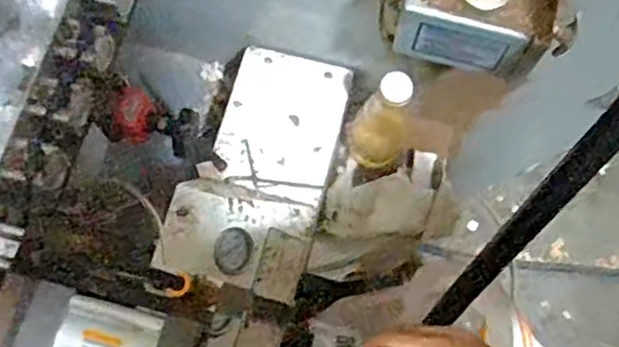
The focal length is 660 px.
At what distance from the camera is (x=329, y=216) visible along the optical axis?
0.979m

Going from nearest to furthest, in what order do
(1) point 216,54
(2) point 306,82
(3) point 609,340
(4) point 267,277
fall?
(4) point 267,277, (2) point 306,82, (1) point 216,54, (3) point 609,340

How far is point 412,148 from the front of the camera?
3.217ft

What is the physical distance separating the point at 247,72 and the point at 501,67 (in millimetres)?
374

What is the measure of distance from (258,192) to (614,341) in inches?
42.38

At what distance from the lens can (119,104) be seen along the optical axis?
77.0cm

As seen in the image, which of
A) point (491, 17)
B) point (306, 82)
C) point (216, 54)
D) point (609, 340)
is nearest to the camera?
point (491, 17)

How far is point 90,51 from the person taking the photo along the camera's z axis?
2.286 feet

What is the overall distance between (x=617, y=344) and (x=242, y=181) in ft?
3.625

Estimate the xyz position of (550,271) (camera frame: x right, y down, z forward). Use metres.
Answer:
(0.560, 0.228, 1.539)

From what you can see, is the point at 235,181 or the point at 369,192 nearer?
the point at 235,181

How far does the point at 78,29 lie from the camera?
2.297 ft

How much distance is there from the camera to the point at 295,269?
82.7 cm

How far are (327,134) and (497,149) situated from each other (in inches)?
30.78

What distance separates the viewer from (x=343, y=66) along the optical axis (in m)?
0.919

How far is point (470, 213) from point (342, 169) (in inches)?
29.82

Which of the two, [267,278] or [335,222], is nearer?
[267,278]

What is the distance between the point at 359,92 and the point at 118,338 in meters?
0.562

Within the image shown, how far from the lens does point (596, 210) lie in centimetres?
157.9

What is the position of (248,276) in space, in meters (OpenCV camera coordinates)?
(-0.071, 0.120, 0.772)

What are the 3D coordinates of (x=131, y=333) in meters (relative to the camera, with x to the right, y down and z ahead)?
(-0.146, 0.131, 0.543)

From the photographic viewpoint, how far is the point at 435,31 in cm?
62.3

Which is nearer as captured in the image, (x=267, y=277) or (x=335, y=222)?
(x=267, y=277)
